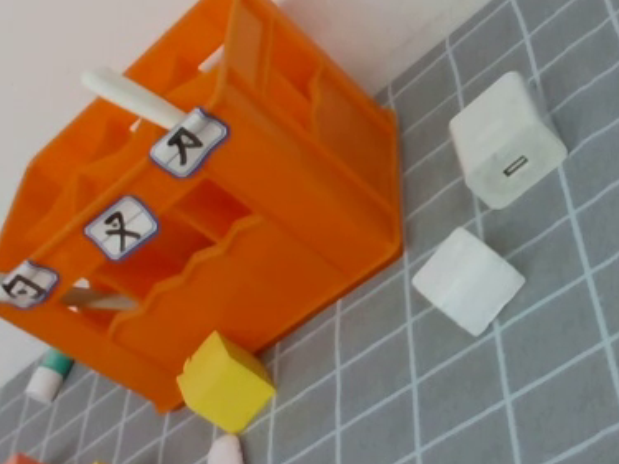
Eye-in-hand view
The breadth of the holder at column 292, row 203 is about 22.8 cm.
